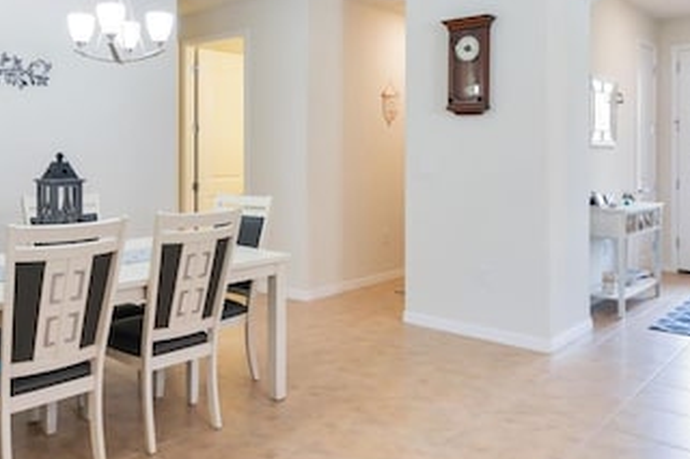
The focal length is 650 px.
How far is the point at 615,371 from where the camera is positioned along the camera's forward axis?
13.4 feet

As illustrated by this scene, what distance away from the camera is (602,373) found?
4.03m

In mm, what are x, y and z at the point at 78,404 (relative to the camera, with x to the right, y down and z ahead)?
(-1300, 852, 3025)

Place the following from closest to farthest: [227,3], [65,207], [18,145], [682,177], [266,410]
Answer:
[65,207] → [266,410] → [18,145] → [227,3] → [682,177]

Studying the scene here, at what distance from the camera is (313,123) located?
5414mm

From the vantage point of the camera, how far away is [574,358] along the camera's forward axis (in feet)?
14.1

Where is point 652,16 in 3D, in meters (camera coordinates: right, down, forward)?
(3.01, -2.18, 7.08)

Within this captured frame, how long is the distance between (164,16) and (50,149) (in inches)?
60.4

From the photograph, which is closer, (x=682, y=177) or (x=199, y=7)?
(x=199, y=7)

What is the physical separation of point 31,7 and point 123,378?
2.40 meters

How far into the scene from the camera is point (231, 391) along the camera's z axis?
11.2 feet

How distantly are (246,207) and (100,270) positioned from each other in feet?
5.17

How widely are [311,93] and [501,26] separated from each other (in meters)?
1.62

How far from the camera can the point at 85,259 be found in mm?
2120

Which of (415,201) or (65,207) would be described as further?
(415,201)

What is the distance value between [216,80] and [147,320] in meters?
4.12

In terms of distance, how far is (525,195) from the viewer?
14.4ft

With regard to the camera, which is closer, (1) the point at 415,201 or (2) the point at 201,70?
(1) the point at 415,201

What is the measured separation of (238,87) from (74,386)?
4.71 meters

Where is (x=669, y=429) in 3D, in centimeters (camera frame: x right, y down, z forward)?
(140, 88, 329)

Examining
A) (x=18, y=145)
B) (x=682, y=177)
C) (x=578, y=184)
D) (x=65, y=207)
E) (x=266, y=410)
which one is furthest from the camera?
(x=682, y=177)

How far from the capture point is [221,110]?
6.25 m

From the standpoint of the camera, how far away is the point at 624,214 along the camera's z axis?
5.30 m
